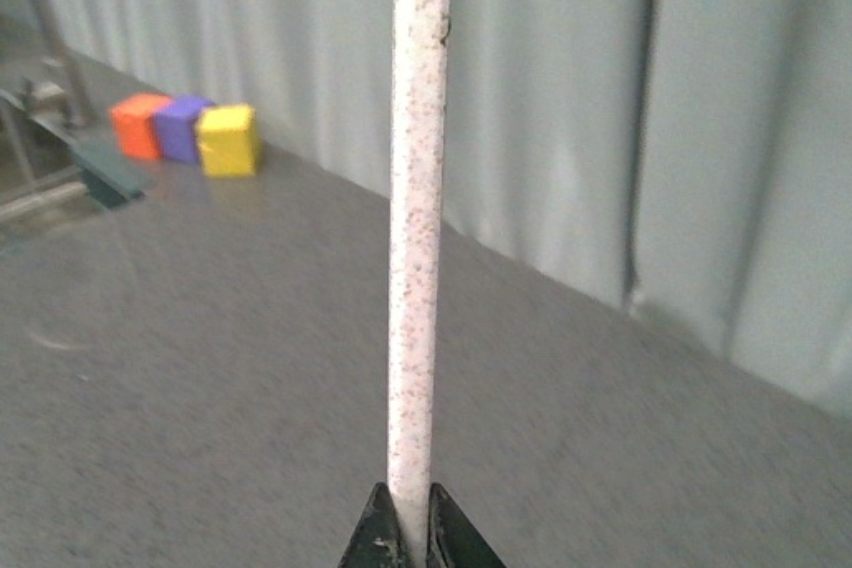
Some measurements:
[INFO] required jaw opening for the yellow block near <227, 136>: 7.5 cm
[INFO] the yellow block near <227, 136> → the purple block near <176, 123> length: 8.5 cm
